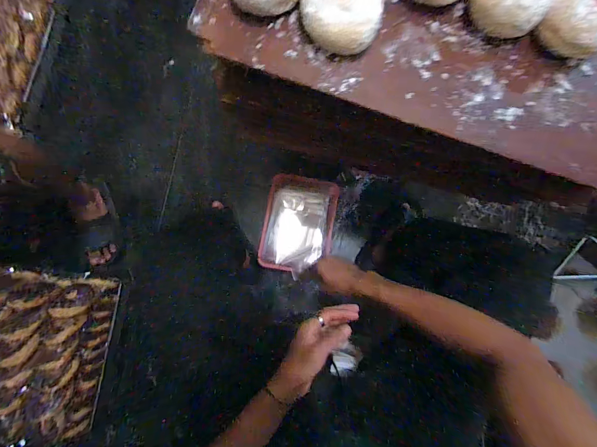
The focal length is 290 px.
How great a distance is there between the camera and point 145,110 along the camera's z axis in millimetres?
1175

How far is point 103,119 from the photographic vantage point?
1087 millimetres

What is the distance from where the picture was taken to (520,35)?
337 mm

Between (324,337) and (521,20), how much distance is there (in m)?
0.435

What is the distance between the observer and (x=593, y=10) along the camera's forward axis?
12.42 inches

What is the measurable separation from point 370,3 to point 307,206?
1.927ft

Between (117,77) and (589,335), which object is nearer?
(589,335)

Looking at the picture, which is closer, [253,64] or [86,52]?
[253,64]

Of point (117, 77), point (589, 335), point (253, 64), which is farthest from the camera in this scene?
point (117, 77)

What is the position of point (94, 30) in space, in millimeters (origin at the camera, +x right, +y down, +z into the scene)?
(-723, -684, 1037)

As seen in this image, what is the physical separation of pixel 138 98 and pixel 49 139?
345mm

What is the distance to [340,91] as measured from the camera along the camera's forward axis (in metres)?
0.335

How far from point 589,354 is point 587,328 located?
0.054 m

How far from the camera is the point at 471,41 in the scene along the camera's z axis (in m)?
0.350

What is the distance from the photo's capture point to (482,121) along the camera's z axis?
342 mm

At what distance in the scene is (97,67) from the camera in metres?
1.057

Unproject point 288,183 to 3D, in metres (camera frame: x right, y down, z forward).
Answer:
(-0.028, -0.117, 0.857)

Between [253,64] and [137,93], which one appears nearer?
[253,64]

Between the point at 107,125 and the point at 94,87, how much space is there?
132mm

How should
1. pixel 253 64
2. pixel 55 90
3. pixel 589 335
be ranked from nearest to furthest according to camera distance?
pixel 253 64
pixel 589 335
pixel 55 90

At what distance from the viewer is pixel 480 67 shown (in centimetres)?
34.8

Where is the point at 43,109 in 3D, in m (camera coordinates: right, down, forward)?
(-0.821, -0.366, 0.941)

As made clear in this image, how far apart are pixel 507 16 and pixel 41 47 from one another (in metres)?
1.244
